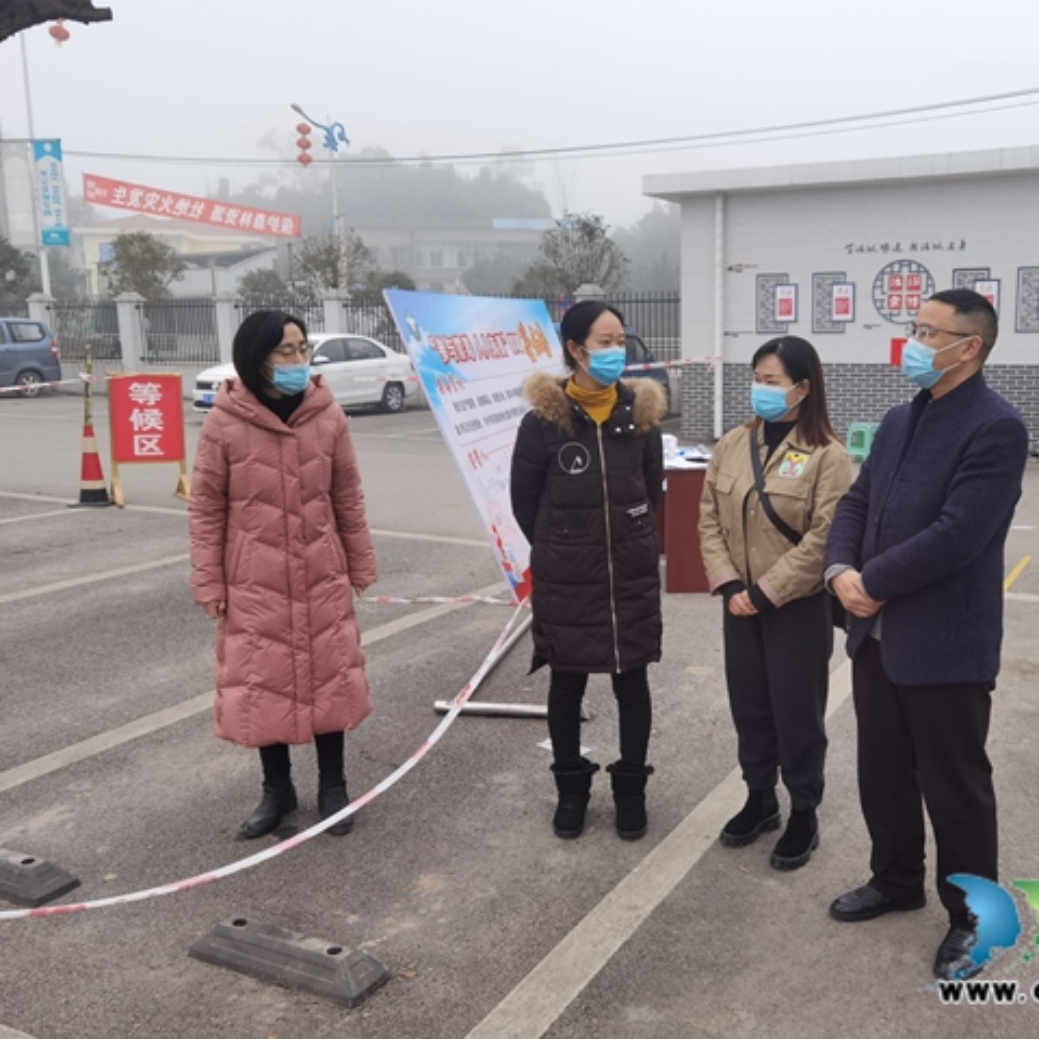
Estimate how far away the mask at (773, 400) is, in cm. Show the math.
Edges: (751, 408), (791, 408)
True span ≈ 11.5 cm
Span in pixels = 791 - 751 = 40 px
Focal length ≈ 1080 px
Depth = focal length · true span / span in pixels = 1080 · 11.5 / 40 = 310.5 cm
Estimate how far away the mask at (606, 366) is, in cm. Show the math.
Edges: (585, 366), (624, 366)
True span ≈ 11.4 cm
Span in pixels = 624 - 585 = 39 px
Depth = focal length · true span / span in pixels = 1080 · 11.4 / 39 = 315.7 cm
